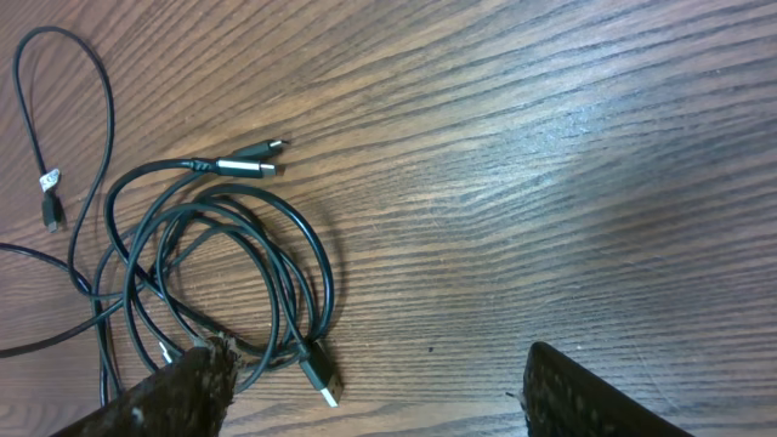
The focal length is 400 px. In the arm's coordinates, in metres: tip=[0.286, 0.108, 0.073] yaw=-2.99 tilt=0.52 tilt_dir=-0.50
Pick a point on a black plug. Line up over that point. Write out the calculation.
Black plug: pixel (52, 208)
Where the gripper would land: (467, 277)
Offset right in the picture ≈ -0.324 m
Offset up in the picture ≈ 0.016 m
Picture right, in the arm's axes = (cos(yaw), sin(yaw)) = (cos(-2.99), sin(-2.99)) = (-0.989, -0.151)
Picture up, in the arm's axes = (-sin(yaw), cos(yaw)) = (0.151, -0.989)
Move = offset right × picture right + offset up × picture up = -0.324 × (-0.989, -0.151) + 0.016 × (0.151, -0.989) = (0.323, 0.033) m
New position = tip + move = (0.286, 0.108) + (0.323, 0.033) = (0.609, 0.141) m
Length of the move = √(0.323² + 0.033²) = 0.325 m
Lined up before moving (within 0.02 m)? 0.325 ≥ 0.02, so no
